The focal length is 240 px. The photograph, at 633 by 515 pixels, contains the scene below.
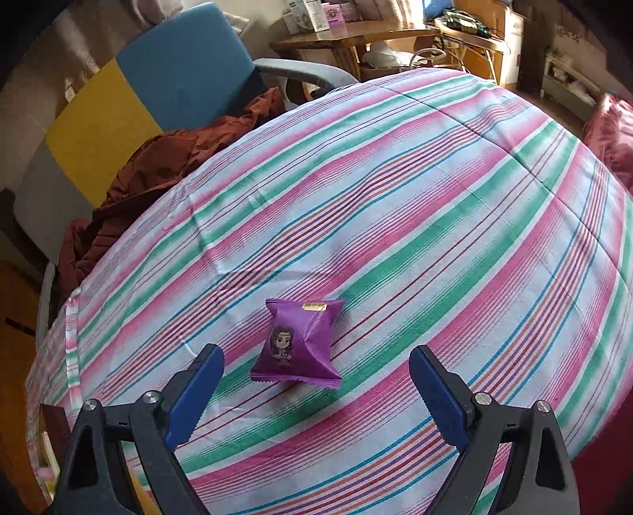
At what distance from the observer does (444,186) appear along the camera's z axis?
0.606ft

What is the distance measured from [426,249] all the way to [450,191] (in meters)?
0.068

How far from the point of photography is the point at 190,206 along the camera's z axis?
261 mm

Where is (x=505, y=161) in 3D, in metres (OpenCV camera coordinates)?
(0.202, -0.123, 0.178)

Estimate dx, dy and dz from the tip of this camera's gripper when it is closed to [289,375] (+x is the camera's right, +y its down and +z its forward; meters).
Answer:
(-0.016, 0.019, 0.000)

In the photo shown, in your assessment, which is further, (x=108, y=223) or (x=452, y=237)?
(x=108, y=223)

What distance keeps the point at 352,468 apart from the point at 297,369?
0.250ft

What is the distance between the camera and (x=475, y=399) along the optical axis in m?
0.064

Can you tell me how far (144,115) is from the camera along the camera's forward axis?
0.498 metres

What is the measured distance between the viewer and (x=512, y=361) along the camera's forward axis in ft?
0.376

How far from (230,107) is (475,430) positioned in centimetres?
90.7

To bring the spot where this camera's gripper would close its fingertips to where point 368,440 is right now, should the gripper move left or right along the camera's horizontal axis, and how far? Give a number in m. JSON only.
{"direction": "right", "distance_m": 0.031}

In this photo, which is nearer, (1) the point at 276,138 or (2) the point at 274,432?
(2) the point at 274,432

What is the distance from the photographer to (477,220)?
16.4cm

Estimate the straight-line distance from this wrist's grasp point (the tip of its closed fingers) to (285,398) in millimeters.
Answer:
53

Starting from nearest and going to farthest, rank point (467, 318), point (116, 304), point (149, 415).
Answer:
1. point (149, 415)
2. point (467, 318)
3. point (116, 304)

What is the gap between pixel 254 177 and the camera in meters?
0.250

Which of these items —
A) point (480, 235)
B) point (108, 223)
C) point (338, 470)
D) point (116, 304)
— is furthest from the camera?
point (108, 223)

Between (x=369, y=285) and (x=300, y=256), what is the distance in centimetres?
6.0

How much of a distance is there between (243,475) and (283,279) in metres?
0.155

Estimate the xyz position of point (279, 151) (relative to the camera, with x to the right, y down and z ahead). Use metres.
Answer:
(-0.043, -0.149, 0.260)

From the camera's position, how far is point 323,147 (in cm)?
24.3

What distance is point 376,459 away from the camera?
11.5cm

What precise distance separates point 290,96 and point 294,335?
1.191m

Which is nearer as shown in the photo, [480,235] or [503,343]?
[503,343]

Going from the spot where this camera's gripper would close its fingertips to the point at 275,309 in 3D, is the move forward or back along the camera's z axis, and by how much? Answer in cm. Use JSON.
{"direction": "forward", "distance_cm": 2.2}

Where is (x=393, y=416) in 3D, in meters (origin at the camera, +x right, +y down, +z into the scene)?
(0.047, 0.085, 0.125)
